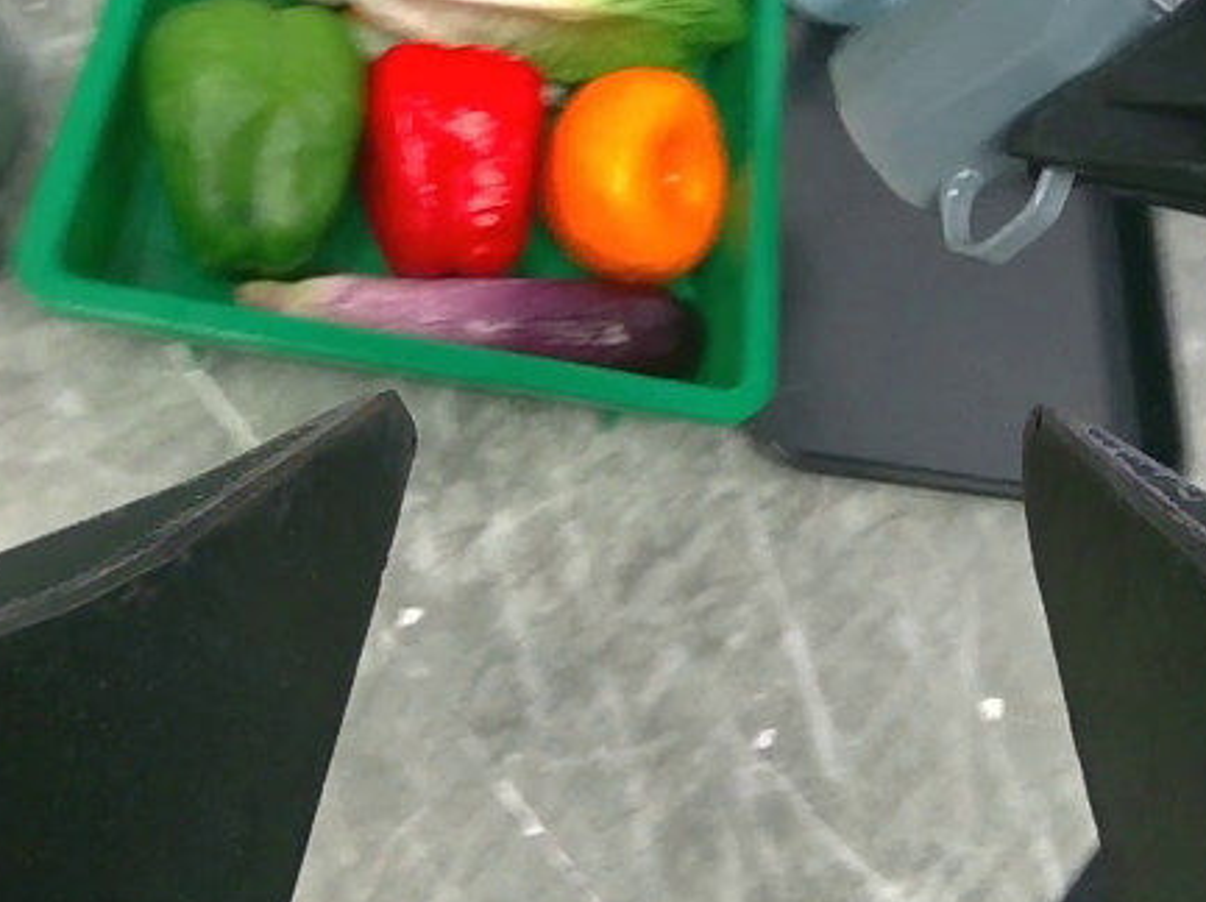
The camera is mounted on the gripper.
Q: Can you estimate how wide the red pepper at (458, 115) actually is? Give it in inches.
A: 2.3in.
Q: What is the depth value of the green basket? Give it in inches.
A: 14.3in.
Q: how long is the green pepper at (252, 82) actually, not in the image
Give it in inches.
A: 3.6in.
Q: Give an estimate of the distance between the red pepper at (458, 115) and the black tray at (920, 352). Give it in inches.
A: 9.5in.
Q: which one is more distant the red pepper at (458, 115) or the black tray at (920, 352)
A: The black tray.
